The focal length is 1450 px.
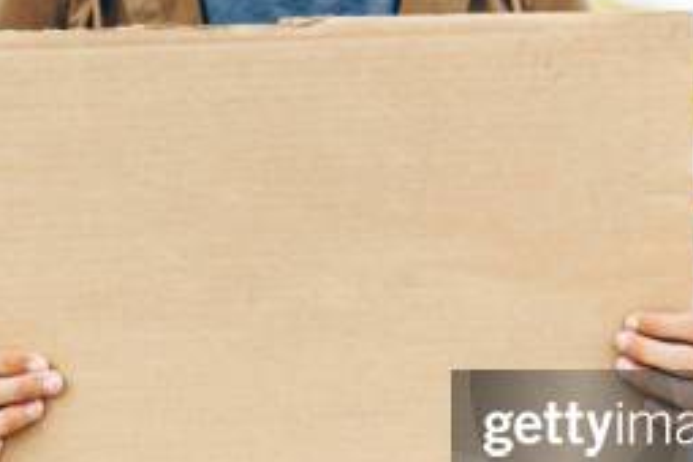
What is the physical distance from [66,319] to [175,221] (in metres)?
0.13

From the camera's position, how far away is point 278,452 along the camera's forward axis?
1256mm

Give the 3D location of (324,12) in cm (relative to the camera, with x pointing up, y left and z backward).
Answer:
(23, 2, -152)

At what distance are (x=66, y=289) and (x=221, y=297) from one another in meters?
0.13

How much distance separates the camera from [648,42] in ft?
4.04

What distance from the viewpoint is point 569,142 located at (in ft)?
4.08

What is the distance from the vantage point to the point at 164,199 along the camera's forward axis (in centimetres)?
123

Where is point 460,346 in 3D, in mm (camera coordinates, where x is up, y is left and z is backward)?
(-100, -99, -1256)

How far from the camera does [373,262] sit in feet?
4.08

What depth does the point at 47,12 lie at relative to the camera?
61.0 inches

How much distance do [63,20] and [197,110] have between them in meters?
0.40

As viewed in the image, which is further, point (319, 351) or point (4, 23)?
point (4, 23)

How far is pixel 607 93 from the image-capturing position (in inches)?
48.8

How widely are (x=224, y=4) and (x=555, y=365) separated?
21.4 inches

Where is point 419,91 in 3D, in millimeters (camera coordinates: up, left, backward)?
(118, -62, -1234)

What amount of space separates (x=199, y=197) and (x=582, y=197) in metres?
0.33

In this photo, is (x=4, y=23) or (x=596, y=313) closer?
(x=596, y=313)

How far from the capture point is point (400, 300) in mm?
1250

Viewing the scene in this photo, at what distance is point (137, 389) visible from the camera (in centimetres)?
125

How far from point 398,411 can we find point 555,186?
0.24 metres
